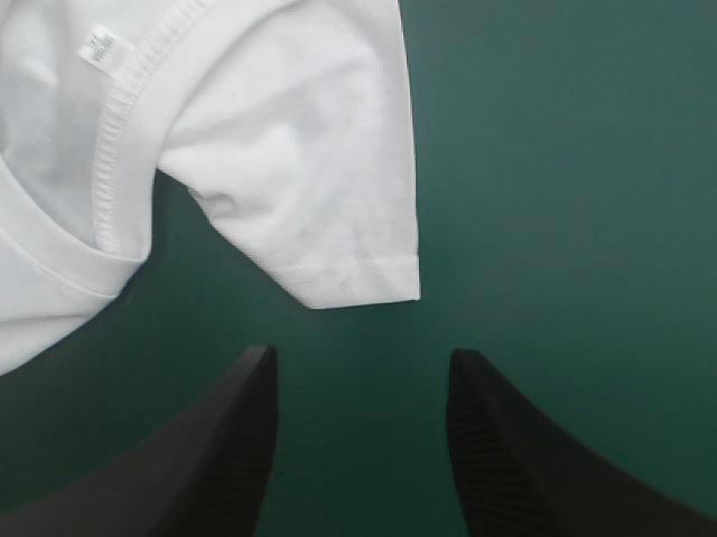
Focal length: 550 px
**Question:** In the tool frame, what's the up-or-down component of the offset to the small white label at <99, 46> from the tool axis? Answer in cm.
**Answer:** 6.8cm up

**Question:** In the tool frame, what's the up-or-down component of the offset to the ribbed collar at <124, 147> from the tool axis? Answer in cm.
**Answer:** 2.7cm up

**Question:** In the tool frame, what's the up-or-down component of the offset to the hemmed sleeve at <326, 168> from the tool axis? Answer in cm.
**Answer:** 1.8cm up

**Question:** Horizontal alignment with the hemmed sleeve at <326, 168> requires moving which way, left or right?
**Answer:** left

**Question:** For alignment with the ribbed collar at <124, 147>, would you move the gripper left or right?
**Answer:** left

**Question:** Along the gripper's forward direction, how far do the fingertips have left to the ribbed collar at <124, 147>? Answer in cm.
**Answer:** 13.7cm

